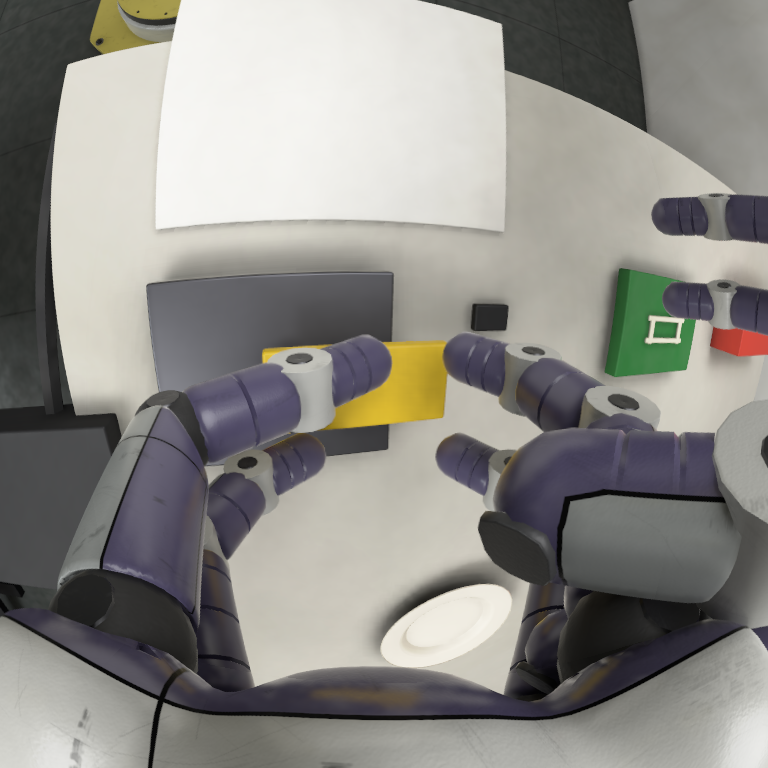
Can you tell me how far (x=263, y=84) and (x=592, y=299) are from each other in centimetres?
33.8

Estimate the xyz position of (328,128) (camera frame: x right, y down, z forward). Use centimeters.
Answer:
(-3.8, -17.4, 21.8)

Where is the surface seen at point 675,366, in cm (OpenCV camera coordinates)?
(35.5, -2.1, 36.9)

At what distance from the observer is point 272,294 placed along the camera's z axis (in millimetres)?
223

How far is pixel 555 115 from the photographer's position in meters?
0.256

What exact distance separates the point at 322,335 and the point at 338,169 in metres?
0.116

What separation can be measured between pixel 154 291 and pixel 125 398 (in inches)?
3.74

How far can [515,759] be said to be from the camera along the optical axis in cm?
2.3

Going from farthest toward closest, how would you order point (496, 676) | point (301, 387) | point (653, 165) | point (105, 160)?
1. point (496, 676)
2. point (653, 165)
3. point (105, 160)
4. point (301, 387)

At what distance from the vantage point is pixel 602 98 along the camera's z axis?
1.005 meters

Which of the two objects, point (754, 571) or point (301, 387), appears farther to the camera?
point (301, 387)

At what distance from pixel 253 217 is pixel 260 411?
0.536 ft

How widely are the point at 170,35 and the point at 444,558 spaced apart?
125.8 centimetres

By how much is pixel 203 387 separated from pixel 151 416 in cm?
2.5

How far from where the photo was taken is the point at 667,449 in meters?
0.041

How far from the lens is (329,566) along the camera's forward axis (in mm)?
344

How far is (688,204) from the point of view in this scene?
6.27 inches

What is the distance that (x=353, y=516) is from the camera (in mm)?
330

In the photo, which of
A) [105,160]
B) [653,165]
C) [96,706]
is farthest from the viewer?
[653,165]

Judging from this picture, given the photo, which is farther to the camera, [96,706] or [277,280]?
[277,280]

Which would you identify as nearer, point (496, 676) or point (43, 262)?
point (43, 262)

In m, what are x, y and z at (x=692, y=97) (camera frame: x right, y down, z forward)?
(1.196, -1.111, 0.820)

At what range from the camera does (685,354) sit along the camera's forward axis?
369 mm
